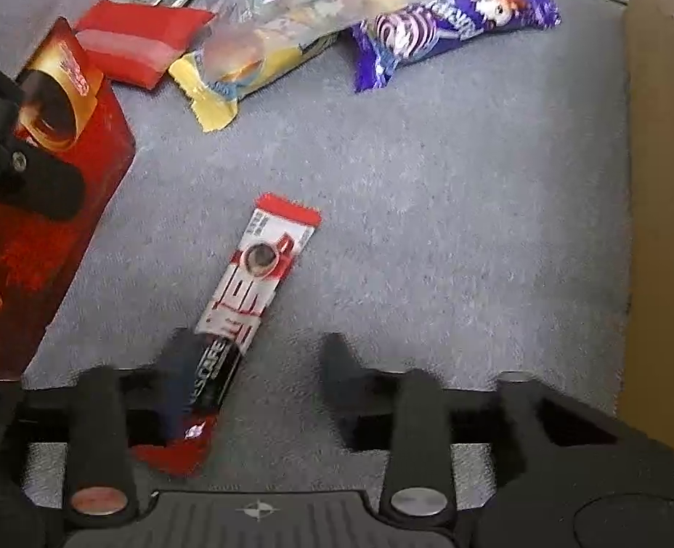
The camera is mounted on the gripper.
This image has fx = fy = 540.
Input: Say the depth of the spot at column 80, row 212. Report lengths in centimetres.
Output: ~18cm.
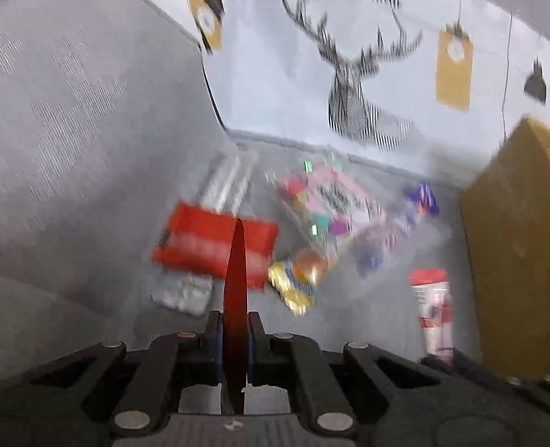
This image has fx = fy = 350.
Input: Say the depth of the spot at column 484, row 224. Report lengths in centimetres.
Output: ~31cm.
